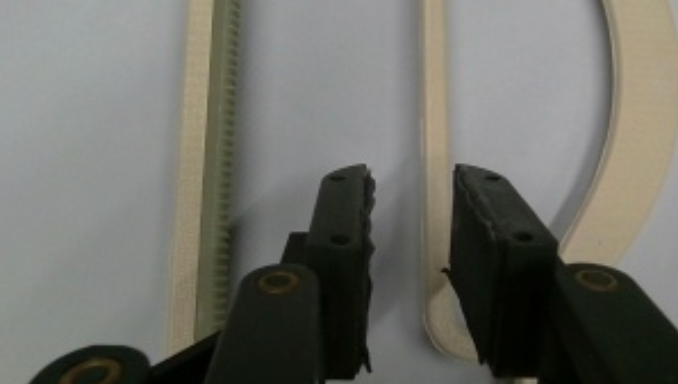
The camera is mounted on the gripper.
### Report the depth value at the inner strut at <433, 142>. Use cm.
12.4

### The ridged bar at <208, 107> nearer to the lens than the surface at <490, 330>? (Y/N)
N

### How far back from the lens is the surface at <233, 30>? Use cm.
12.8

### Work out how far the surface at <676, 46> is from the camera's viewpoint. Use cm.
12.8

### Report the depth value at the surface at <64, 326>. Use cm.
11.6

